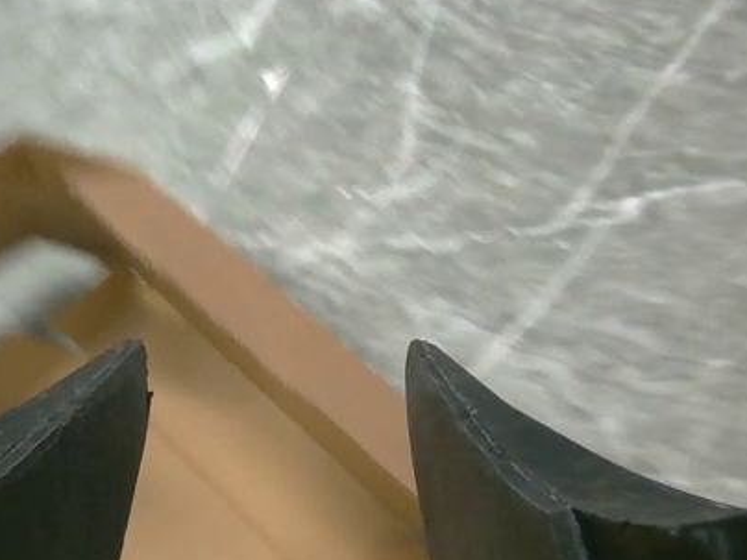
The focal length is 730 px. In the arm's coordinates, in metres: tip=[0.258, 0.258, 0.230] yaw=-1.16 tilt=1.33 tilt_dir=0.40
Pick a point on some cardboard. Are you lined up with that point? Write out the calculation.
Cardboard: at (276, 512)
Going straight down, the gripper lands at: (266, 509)
Gap right in the image ≈ 0.005 m
Gap up in the image ≈ -0.002 m
Image right, in the arm's axes = (cos(yaw), sin(yaw)) = (cos(-1.16), sin(-1.16)) = (0.399, -0.917)
Image up, in the arm's axes = (-sin(yaw), cos(yaw)) = (0.917, 0.399)
Move = gap right * image right + gap up * image up = 0.005 * (0.399, -0.917) + (-0.002) * (0.917, 0.399) = (0.000, -0.005) m
New position = tip + move = (0.258, 0.258) + (0.000, -0.005) = (0.258, 0.253) m
Length of the move = sqrt(0.000^2 + (-0.005)^2) = 0.005 m
Lined up (within 0.02 m)? 0.005 < 0.02, so yes
